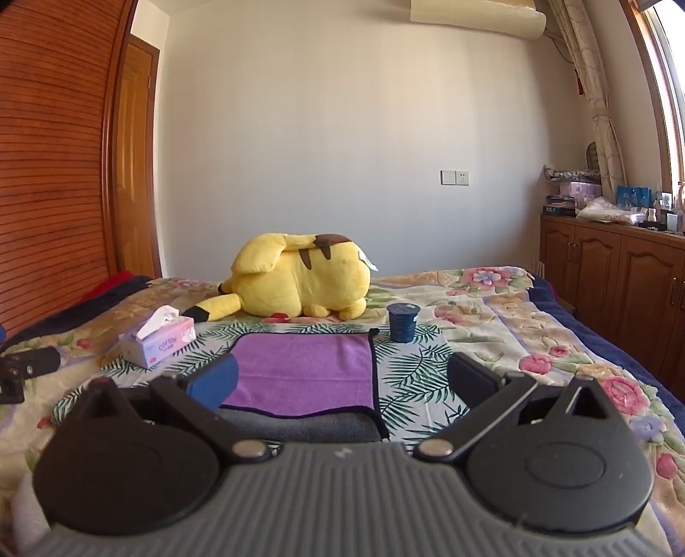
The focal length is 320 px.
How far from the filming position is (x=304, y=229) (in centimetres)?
178.9

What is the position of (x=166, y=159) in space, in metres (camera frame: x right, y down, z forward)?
(-1.174, -0.805, 1.735)

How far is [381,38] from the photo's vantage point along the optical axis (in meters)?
1.459

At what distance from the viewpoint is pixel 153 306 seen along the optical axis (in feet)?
2.664

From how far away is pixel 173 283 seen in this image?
3.408 feet

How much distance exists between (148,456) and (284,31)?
2155mm

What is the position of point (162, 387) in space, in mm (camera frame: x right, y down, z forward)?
(-51, 29, 74)

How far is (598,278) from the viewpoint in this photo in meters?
1.100

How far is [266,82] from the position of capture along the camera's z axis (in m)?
1.579

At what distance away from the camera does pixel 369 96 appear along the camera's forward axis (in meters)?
1.566

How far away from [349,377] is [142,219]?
71.80 inches

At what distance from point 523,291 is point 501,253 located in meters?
0.941

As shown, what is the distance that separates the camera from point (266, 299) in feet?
2.575

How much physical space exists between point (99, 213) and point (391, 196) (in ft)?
4.661

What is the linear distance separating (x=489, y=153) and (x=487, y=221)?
404mm

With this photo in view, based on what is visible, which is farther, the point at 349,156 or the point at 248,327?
the point at 349,156

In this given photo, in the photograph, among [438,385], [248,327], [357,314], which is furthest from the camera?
[357,314]

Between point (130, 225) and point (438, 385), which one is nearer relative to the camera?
point (438, 385)

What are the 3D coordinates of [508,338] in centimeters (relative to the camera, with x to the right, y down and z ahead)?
(35.9, 12.5, 62.0)

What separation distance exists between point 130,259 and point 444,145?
193.0 centimetres

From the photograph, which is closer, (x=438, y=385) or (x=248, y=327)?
(x=438, y=385)

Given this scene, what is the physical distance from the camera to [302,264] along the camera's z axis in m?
0.818

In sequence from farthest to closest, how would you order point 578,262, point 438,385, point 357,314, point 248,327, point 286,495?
point 578,262 > point 357,314 > point 248,327 > point 438,385 > point 286,495
